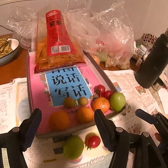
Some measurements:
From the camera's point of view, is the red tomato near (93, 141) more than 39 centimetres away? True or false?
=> False.
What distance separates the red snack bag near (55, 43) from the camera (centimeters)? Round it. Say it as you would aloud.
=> Twenty-six centimetres.
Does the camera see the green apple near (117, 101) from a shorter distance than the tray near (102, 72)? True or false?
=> True.
